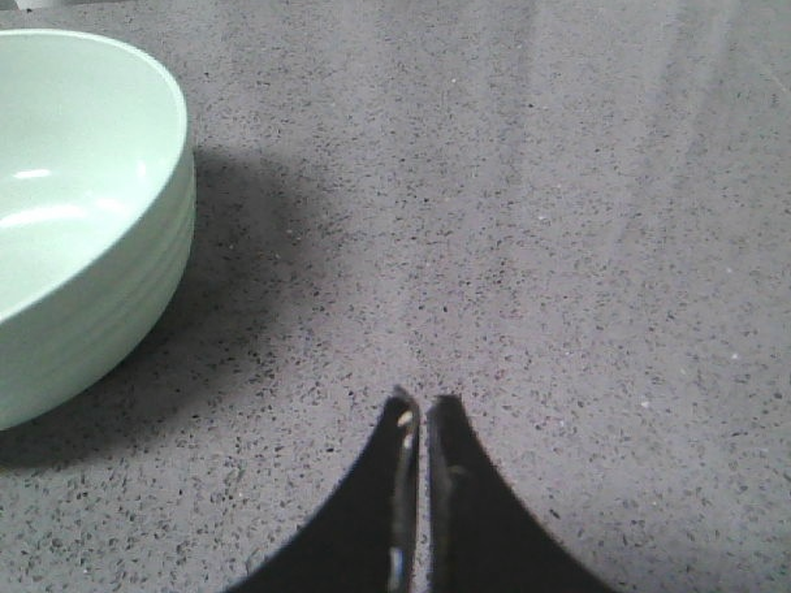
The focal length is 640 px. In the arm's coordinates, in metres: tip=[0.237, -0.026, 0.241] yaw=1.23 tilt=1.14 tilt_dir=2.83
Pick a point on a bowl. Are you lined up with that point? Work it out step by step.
Bowl: pixel (96, 160)
Spot straight below the gripper: below the image
Error right in the image ≈ -0.168 m
Error up in the image ≈ 0.214 m
Image right, in the arm's axes = (cos(yaw), sin(yaw)) = (cos(1.23), sin(1.23)) = (0.334, 0.942)
Image up, in the arm's axes = (-sin(yaw), cos(yaw)) = (-0.942, 0.334)
Move = error right × image right + error up × image up = -0.168 × (0.334, 0.942) + 0.214 × (-0.942, 0.334) = (-0.258, -0.087) m
Goal = tip + move = (0.237, -0.026) + (-0.258, -0.087) = (-0.021, -0.113) m
Distance to move = √((-0.258)² + (-0.087)²) = 0.272 m
Lined up (within 0.02 m)? 0.272 ≥ 0.02, so no
